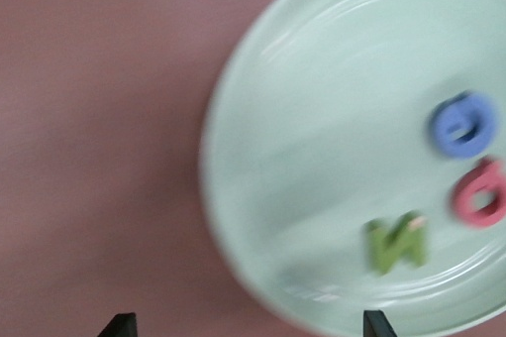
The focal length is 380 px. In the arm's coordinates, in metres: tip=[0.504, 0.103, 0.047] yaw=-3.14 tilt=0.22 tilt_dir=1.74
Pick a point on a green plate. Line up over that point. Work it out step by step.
Green plate: pixel (303, 137)
Where the gripper would land: (250, 282)
Offset right in the image ≈ 0.028 m
Offset up in the image ≈ 0.067 m
Image right, in the arm's axes = (cos(yaw), sin(yaw)) = (cos(-3.14), sin(-3.14)) = (-1.000, -0.002)
Image up, in the arm's axes = (-sin(yaw), cos(yaw)) = (0.002, -1.000)
Move = offset right × image right + offset up × image up = 0.028 × (-1.000, -0.002) + 0.067 × (0.002, -1.000) = (-0.028, -0.067) m
Goal = tip + move = (0.504, 0.103) + (-0.028, -0.067) = (0.476, 0.036) m
Distance to move = √((-0.028)² + (-0.067)²) = 0.073 m
Already lined up (within 0.02 m)? 0.073 ≥ 0.02, so no
